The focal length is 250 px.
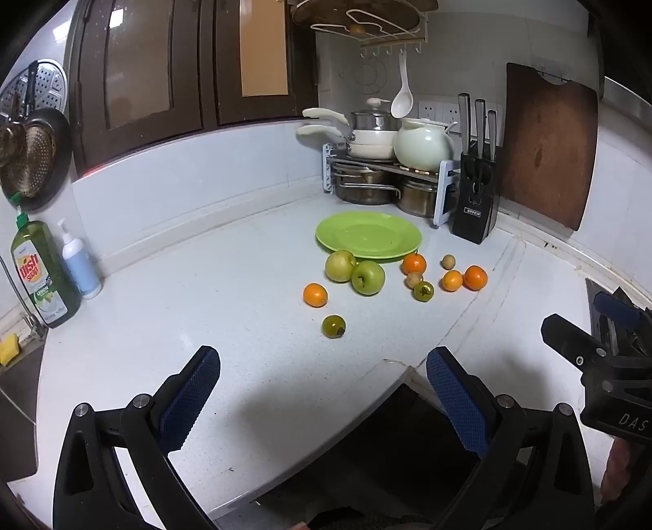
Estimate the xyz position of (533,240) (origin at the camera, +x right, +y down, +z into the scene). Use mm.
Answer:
(580, -100, 508)

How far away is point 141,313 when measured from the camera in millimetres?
342

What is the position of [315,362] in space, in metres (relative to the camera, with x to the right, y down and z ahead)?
(-0.009, 0.098, 0.276)

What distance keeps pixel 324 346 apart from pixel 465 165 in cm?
46.4

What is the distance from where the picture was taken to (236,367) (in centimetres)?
26.9

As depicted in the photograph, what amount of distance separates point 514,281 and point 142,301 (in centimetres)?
69.7

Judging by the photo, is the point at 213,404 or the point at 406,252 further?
the point at 406,252

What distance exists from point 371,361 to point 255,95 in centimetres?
74.8

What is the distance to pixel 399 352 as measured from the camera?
0.282 m

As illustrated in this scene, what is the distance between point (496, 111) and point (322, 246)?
0.604m

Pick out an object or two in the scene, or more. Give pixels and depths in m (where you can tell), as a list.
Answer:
- wooden cutting board (548, 147)
- black knife block (476, 210): 0.479 m
- pot rack (445, 193): 0.509 m
- empty green plate (369, 235): 0.524 m

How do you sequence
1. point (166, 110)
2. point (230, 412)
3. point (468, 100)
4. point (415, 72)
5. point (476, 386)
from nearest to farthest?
1. point (476, 386)
2. point (230, 412)
3. point (468, 100)
4. point (166, 110)
5. point (415, 72)

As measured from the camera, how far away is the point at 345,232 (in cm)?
53.8

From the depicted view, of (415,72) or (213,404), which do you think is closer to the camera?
(213,404)

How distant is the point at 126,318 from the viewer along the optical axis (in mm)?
331

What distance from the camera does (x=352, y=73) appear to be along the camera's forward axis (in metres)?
0.600

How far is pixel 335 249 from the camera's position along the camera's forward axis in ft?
1.468

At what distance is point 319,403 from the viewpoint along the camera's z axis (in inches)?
9.17
